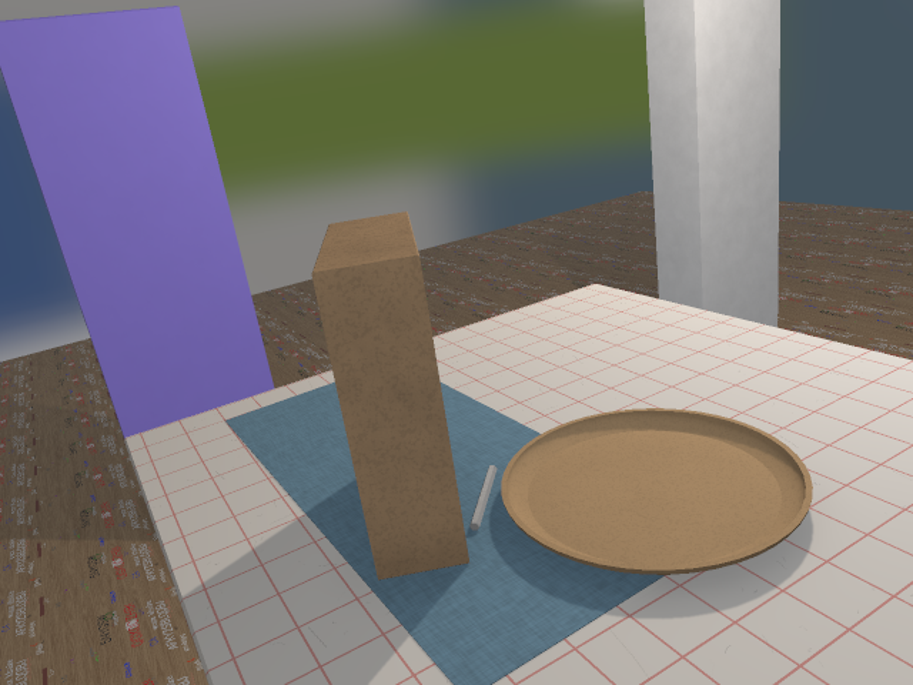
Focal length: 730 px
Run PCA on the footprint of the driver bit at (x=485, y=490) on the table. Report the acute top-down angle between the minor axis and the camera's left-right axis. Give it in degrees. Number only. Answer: 15
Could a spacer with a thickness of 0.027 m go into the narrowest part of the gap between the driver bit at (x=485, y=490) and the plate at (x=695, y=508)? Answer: no
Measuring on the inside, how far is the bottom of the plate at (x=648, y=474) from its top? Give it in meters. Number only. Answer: 0.011
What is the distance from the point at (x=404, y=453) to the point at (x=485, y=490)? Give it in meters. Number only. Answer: 0.119
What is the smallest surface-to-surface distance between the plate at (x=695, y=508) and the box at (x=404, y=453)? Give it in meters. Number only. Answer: 0.030
